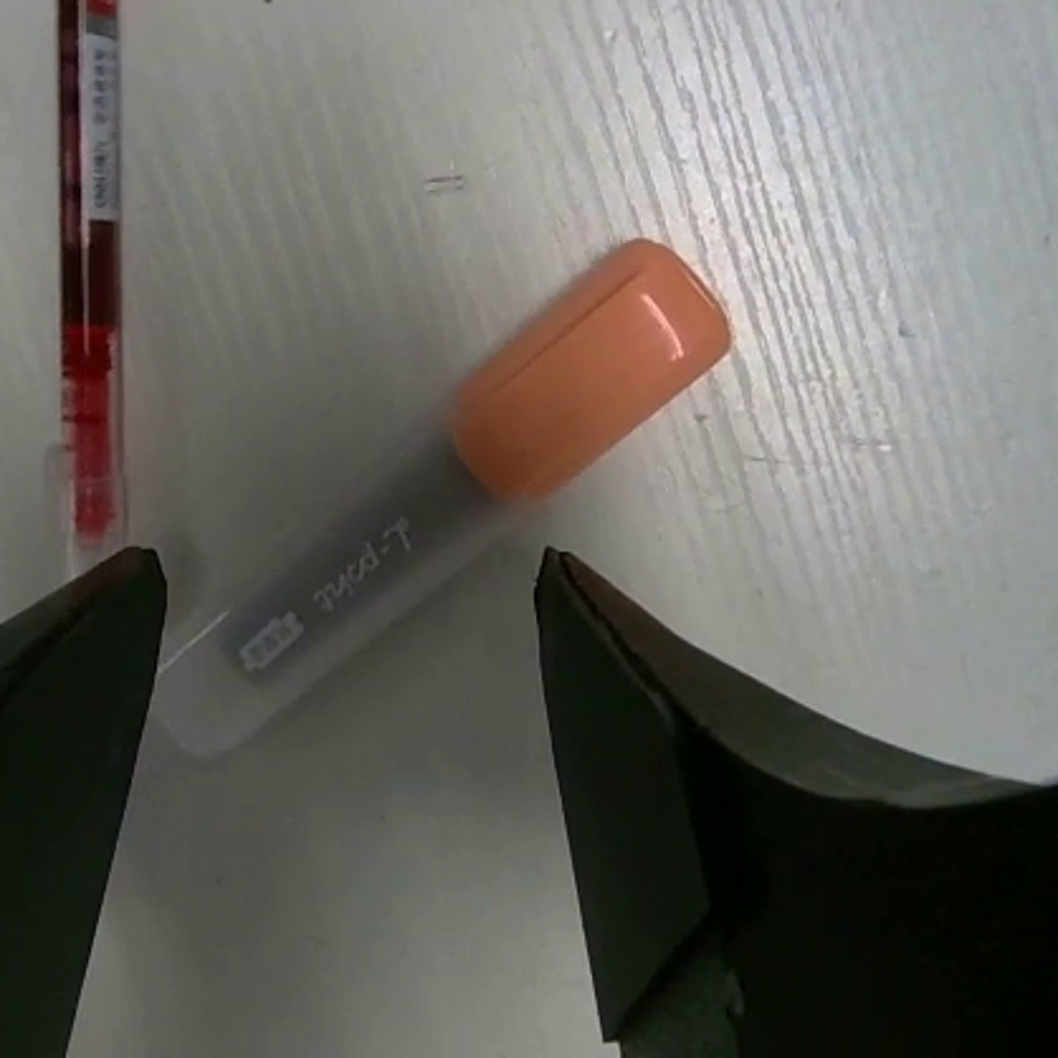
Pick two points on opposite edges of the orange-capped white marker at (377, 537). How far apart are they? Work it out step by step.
Physical span ≈ 12.1 cm
Edge pixels: (162, 711), (699, 277)
Span in pixels = √((699 − 162)² + (711 − 277)²) = 690 px
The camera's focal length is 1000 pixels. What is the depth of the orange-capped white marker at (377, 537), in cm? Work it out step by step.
Depth = focal length × physical span ÷ span in pixels = 1000 × 12.1 ÷ 690 = 17.5 cm
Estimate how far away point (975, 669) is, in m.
0.166
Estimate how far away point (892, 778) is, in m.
0.070
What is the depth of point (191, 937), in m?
0.197
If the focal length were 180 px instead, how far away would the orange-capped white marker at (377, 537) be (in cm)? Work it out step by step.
Depth = focal length × physical span ÷ span in pixels = 180 × 12.1 ÷ 690 = 3.2 cm
